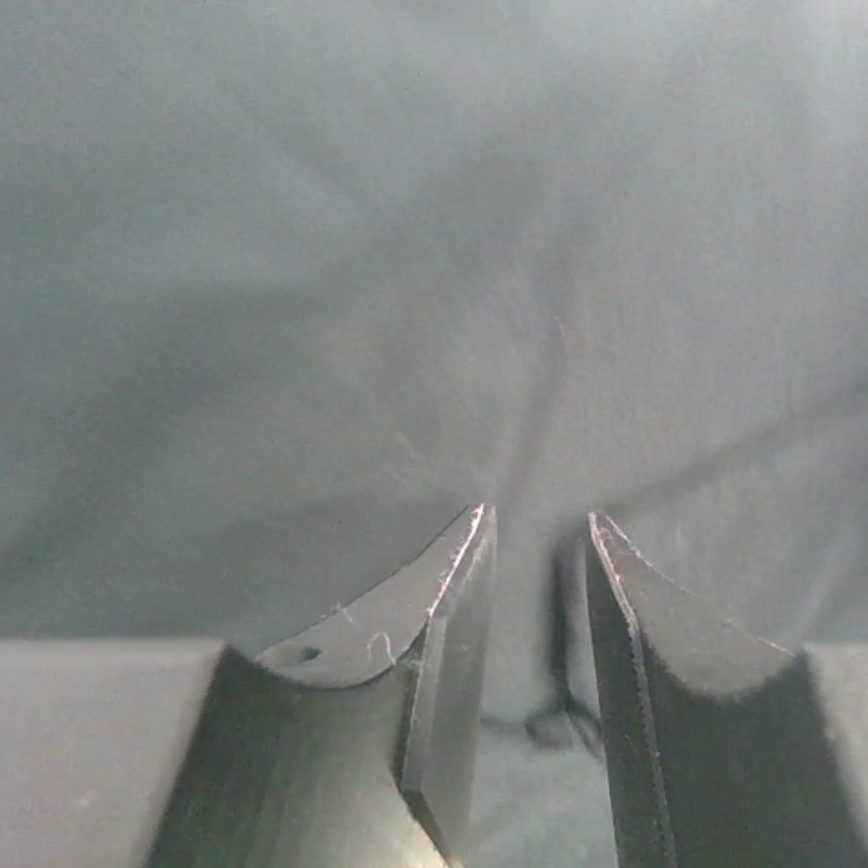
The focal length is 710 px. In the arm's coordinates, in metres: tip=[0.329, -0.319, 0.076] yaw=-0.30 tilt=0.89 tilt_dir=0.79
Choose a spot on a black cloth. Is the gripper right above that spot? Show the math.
Black cloth: pixel (340, 272)
Going straight down, the gripper lands at: (430, 481)
Gap right in the image ~ -0.024 m
Gap up in the image ~ 0.057 m
Image right, in the arm's axes = (cos(yaw), sin(yaw)) = (cos(-0.30), sin(-0.30)) = (0.955, -0.296)
Image up, in the arm's axes = (-sin(yaw), cos(yaw)) = (0.296, 0.955)
Move = gap right * image right + gap up * image up = -0.024 * (0.955, -0.296) + 0.057 * (0.296, 0.955) = (-0.006, 0.062) m
Target = tip + move = (0.329, -0.319) + (-0.006, 0.062) = (0.323, -0.257) m
Distance to move = sqrt((-0.006)**2 + 0.062**2) = 0.062 m
Lined up (within 0.02 m)? 0.062 >= 0.02, so no
